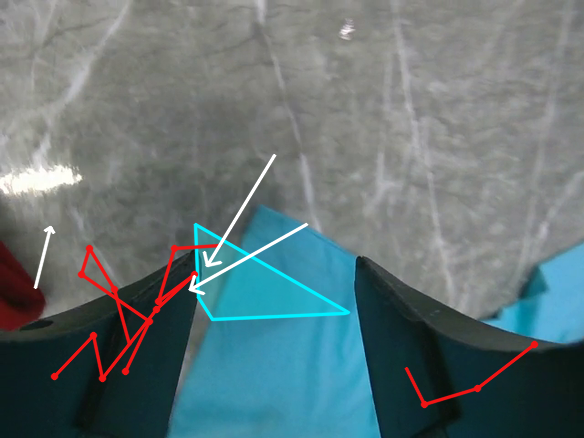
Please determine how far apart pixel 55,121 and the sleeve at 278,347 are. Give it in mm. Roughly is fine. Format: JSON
{"estimate_mm": 180}

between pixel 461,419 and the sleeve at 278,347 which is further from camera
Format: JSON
{"estimate": "sleeve at 278,347"}

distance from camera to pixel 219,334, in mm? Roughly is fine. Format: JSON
{"estimate_mm": 218}

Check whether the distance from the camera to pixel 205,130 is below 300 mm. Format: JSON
{"estimate": true}

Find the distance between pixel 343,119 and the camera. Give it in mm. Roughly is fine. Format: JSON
{"estimate_mm": 237}

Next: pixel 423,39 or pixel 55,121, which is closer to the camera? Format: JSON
{"estimate": "pixel 55,121"}

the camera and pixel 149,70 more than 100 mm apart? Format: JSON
{"estimate": true}

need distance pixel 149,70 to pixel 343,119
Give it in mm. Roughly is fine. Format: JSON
{"estimate_mm": 122}

